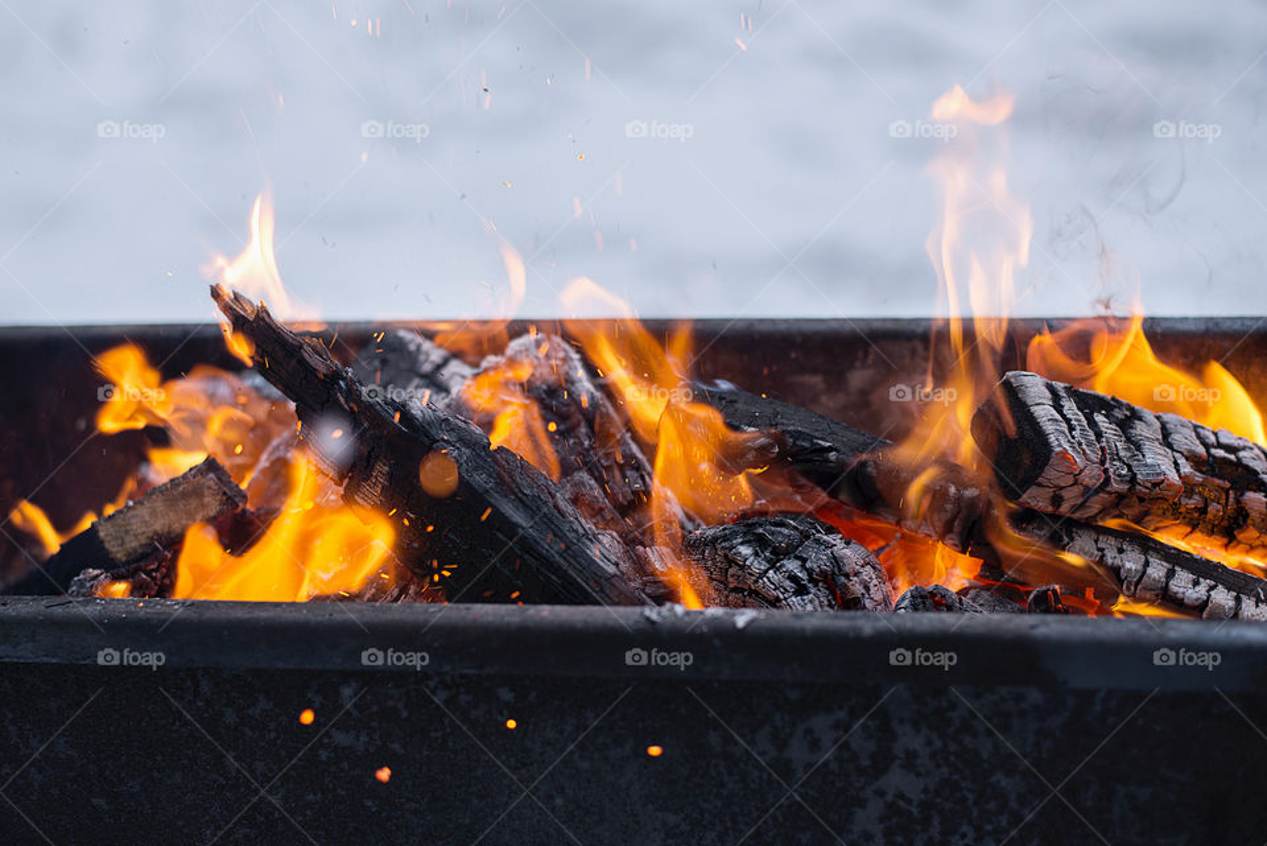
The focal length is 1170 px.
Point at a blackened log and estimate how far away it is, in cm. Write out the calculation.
Pixel: (441, 481)
Edge pixels: (211, 294), (639, 603)
Apparent size = √((639 − 211)² + (603 − 294)²) = 528 px
Physical size ≈ 25.0 cm
Depth = focal length × physical size / apparent size = 1170 × 25.0 / 528 = 55.4 cm
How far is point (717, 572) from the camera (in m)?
0.552
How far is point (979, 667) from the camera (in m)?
0.426
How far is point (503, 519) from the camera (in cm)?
53.6
